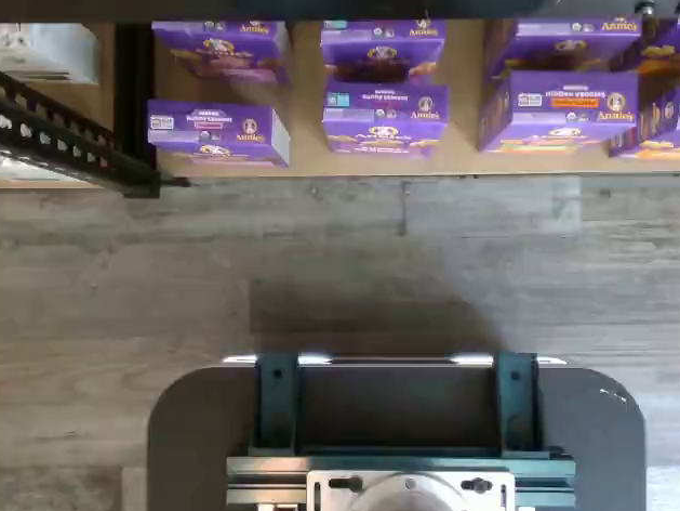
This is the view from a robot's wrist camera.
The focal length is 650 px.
**Where in the image can you see the teal-bracketed mount?**
(278, 406)

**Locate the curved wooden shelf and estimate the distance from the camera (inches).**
I can't see the curved wooden shelf here.

